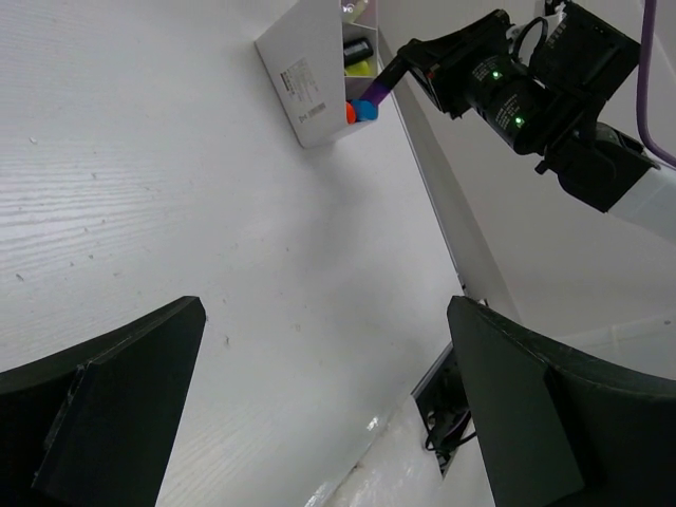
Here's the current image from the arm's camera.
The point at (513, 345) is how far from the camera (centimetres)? 9.6
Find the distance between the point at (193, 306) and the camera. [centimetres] 14.2
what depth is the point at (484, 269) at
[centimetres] 87.3
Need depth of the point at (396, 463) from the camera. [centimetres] 49.0
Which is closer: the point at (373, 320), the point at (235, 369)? point at (235, 369)
